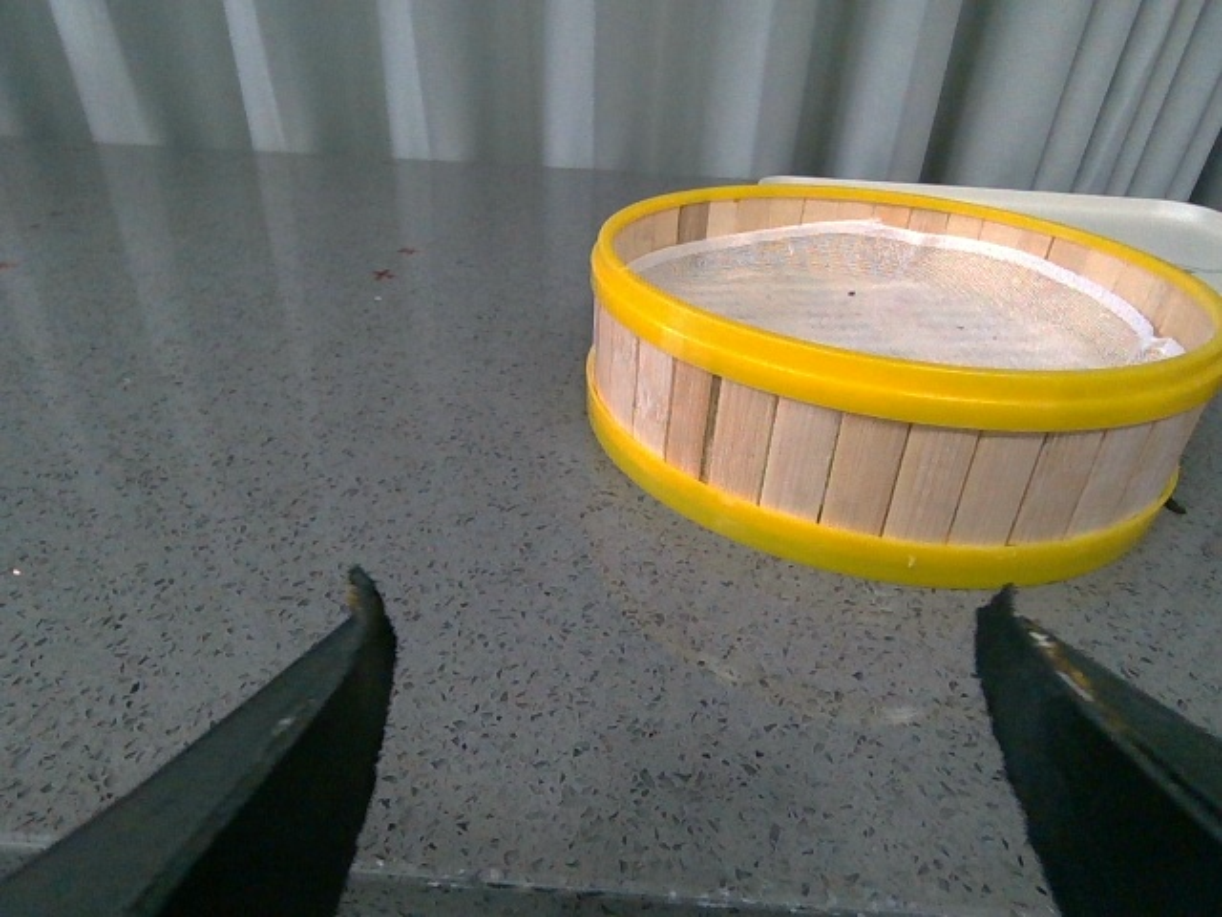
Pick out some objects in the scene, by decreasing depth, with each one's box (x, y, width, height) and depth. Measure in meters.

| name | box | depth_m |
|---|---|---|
| white tray | [760, 176, 462, 116] | 0.649 |
| round wooden basket | [586, 185, 636, 403] | 0.213 |

